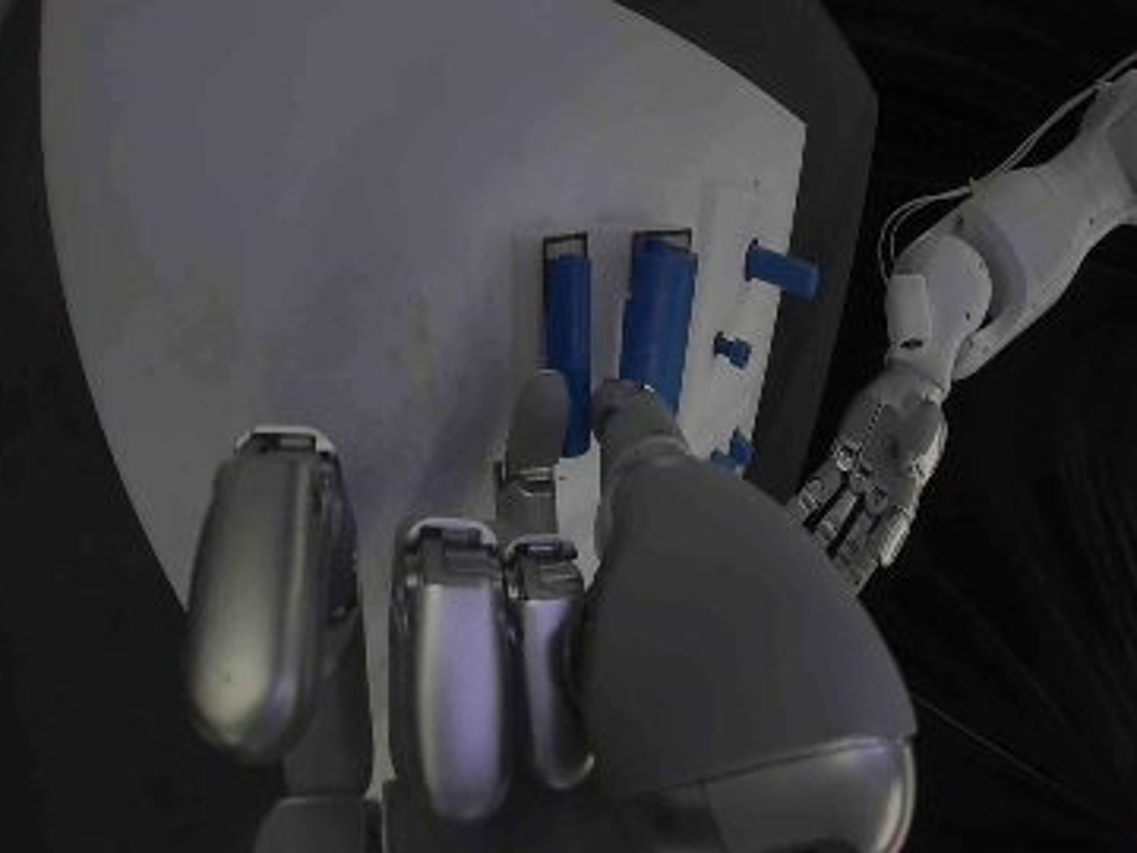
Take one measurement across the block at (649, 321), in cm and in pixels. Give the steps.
Physical size ≈ 2.2 cm
Edges: (627, 318), (687, 327)
Size in the image = sqrt((687 - 627)^2 + (327 - 318)^2) = 61 px
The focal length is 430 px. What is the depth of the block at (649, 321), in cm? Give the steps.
Distance from the camera = focal length * physical size / size in the image = 430 * 2.2 / 61 = 15.5 cm
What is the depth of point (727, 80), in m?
0.179
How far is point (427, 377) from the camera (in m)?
0.119
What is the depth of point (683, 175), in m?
0.175
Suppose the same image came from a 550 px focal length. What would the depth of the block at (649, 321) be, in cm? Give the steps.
Distance from the camera = focal length * physical size / size in the image = 550 * 2.2 / 61 = 19.8 cm
